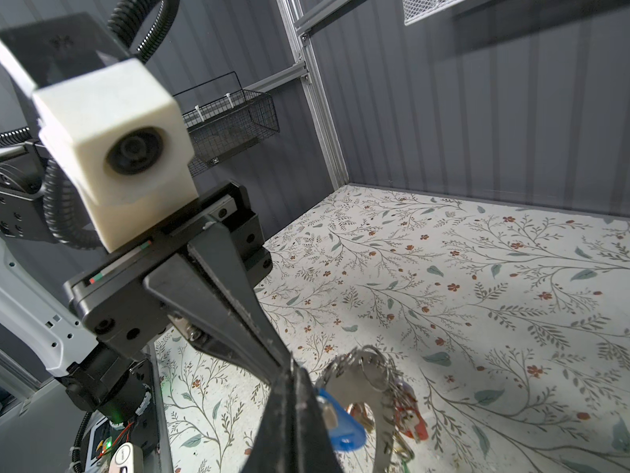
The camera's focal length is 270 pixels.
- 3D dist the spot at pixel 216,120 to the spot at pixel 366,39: 41.8 centimetres
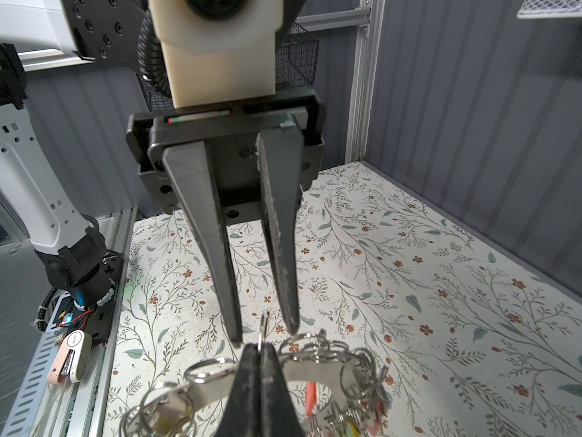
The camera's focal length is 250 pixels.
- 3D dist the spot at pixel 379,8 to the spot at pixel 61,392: 99.1 centimetres
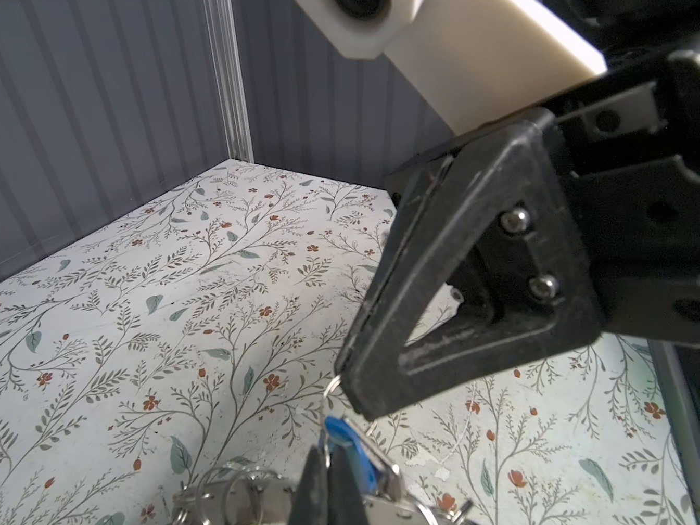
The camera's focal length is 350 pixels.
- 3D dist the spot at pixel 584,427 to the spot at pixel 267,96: 69.8 centimetres
